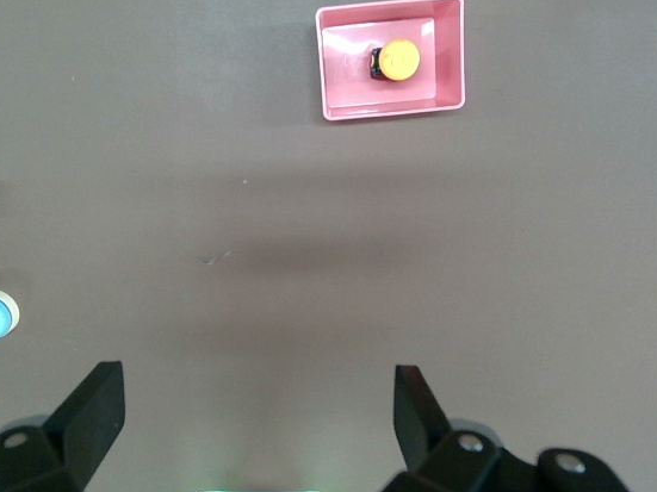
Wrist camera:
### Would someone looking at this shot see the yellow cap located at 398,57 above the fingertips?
Yes

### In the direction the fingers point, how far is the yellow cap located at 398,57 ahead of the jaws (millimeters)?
300mm

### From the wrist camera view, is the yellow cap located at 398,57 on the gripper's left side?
No

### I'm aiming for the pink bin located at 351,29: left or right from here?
Right

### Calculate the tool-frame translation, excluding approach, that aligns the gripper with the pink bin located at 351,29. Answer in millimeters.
78mm to the right and 218mm up

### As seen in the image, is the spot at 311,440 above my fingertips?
No

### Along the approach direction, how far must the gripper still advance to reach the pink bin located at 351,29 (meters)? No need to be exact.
0.37m

